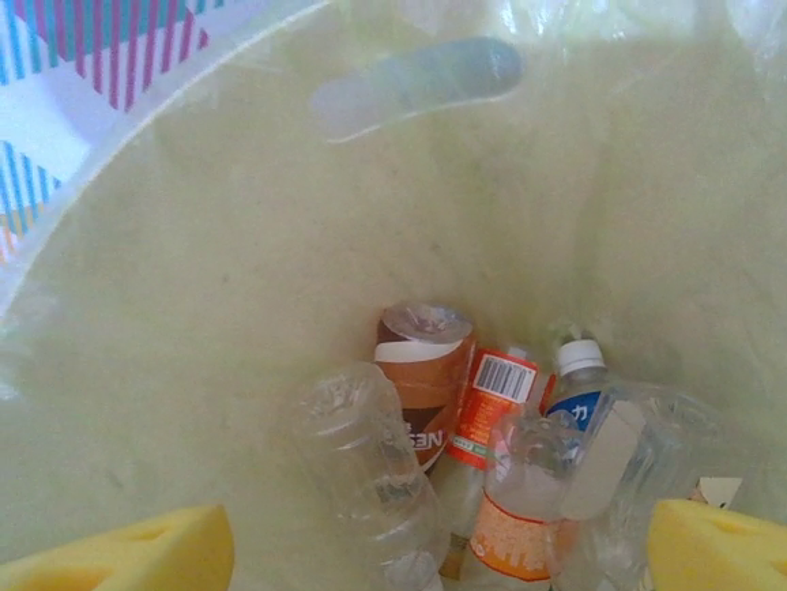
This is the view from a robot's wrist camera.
Query: If the brown-label bottle @ (422, 375) were packed so it is in the same image column as the white-capped bottle @ (580, 375), would that mean pushing it left?
Result: no
Query: Suppose a bug flipped the camera feed horizontally. Would the white-capped bottle @ (580, 375) then show up to the left or right of the brown-label bottle @ (422, 375)?
Result: left
Query: Cropping away the half of the image with the part of the bin @ (204, 274), which half would be kept, left or right?
Result: right
